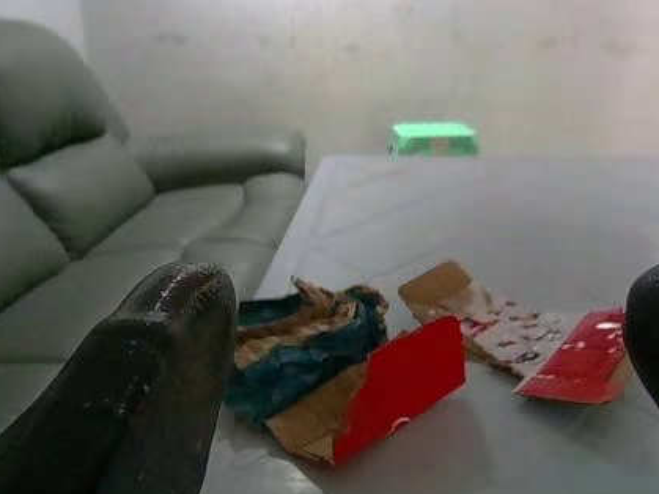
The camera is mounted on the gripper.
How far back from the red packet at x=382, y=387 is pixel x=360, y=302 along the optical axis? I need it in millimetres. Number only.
83
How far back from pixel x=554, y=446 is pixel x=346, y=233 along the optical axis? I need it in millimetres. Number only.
372
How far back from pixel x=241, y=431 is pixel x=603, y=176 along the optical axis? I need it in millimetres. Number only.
510
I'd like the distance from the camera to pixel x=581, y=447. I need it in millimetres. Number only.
335
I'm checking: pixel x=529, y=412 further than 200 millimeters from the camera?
Yes
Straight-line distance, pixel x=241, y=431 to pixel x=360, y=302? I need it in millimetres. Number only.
115
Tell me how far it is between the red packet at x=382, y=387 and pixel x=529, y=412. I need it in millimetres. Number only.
94
